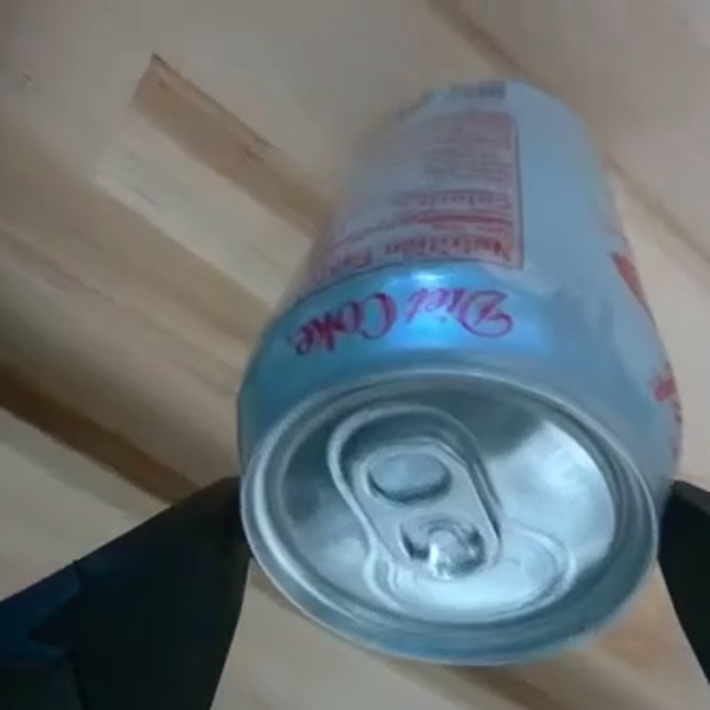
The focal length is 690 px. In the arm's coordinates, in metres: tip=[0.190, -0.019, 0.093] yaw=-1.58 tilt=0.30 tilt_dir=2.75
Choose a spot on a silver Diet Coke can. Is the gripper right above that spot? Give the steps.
Silver Diet Coke can: at (448, 458)
Spot straight below the gripper: (455, 507)
Offset right in the picture ≈ -0.001 m
Offset up in the picture ≈ 0.017 m
Picture right, in the arm's axes = (cos(yaw), sin(yaw)) = (cos(-1.58), sin(-1.58)) = (-0.009, -1.000)
Picture up, in the arm's axes = (-sin(yaw), cos(yaw)) = (1.000, -0.009)
Move = offset right × picture right + offset up × picture up = -0.001 × (-0.009, -1.000) + 0.017 × (1.000, -0.009) = (0.017, 0.001) m
New position = tip + move = (0.190, -0.019) + (0.017, 0.001) = (0.207, -0.018) m
Distance to move = √(0.017² + 0.001²) = 0.017 m
Lined up (within 0.02 m)? 0.017 < 0.02, so yes
